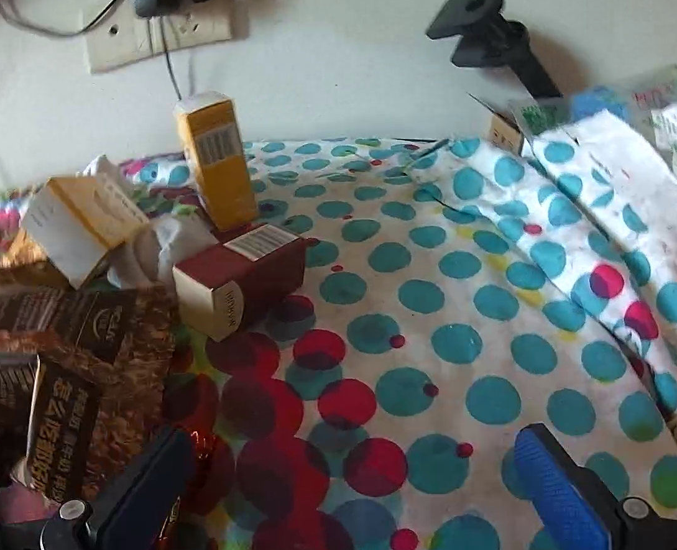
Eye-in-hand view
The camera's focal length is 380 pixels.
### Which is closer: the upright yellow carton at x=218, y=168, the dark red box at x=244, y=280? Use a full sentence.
Between the dark red box at x=244, y=280 and the upright yellow carton at x=218, y=168, the nearer to the camera turns out to be the dark red box.

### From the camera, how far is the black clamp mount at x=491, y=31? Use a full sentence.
The range from the camera to the black clamp mount at x=491, y=31 is 24.9cm.

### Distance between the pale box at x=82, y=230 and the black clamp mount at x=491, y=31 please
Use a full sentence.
Taking depth into account, the pale box at x=82, y=230 and the black clamp mount at x=491, y=31 are 31.5cm apart.

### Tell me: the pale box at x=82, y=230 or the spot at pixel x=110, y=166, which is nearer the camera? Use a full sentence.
Between the pale box at x=82, y=230 and the spot at pixel x=110, y=166, the one closer to the camera is the pale box at x=82, y=230.

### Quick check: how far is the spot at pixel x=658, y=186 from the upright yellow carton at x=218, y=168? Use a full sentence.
The upright yellow carton at x=218, y=168 lies at a distance from the spot at pixel x=658, y=186 of about 28.5cm.

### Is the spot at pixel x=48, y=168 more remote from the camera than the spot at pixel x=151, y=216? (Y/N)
Y

